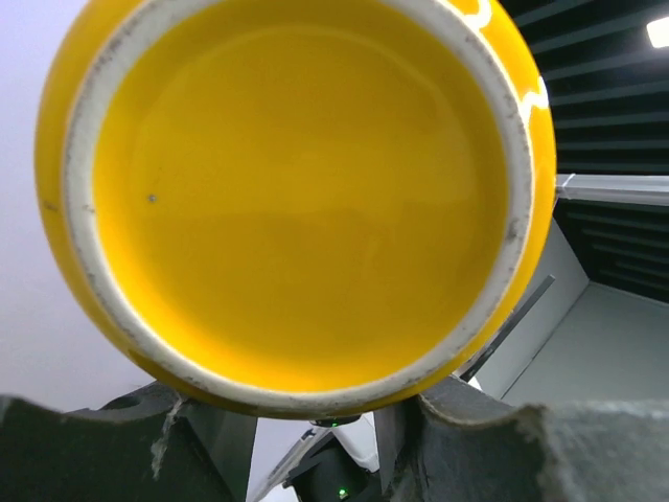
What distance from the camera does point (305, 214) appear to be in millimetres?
68

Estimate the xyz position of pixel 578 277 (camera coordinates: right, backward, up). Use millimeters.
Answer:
(1978, -3340, -191)

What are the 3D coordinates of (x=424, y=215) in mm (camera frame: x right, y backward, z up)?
(14, -69, 7)

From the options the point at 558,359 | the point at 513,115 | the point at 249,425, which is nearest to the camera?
the point at 513,115

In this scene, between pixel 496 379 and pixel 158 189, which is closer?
pixel 158 189

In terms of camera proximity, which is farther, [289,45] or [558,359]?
[558,359]

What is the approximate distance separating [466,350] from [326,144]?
0.043 m

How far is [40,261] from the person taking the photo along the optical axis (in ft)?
1.640

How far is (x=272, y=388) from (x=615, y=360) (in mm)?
3448

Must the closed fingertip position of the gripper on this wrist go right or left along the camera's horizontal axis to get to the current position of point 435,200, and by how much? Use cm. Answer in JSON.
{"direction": "right", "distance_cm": 2.4}

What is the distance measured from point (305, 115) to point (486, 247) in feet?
0.121

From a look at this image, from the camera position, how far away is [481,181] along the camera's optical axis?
0.219 feet

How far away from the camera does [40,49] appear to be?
18.06 inches

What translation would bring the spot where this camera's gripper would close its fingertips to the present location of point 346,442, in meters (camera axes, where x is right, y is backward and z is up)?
(0.014, -0.181, -0.128)

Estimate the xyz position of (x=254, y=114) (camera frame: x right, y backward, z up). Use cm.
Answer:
(-1.3, -6.4, 2.2)

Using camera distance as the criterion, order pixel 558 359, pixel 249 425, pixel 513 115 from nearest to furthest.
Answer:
1. pixel 513 115
2. pixel 249 425
3. pixel 558 359

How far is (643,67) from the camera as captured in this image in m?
1.414

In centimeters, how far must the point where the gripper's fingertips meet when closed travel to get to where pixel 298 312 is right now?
7.7

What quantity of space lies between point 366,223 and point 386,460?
0.079 metres

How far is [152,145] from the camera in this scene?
0.210ft

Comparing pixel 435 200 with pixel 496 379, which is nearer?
pixel 435 200

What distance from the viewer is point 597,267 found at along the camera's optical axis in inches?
127.29

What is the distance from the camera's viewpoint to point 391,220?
69mm

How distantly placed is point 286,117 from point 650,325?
362.3 cm

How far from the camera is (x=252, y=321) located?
7.3 centimetres

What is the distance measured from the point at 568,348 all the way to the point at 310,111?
356.6 centimetres

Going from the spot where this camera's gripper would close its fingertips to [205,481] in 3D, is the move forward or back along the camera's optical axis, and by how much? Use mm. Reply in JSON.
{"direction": "back", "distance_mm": 63}
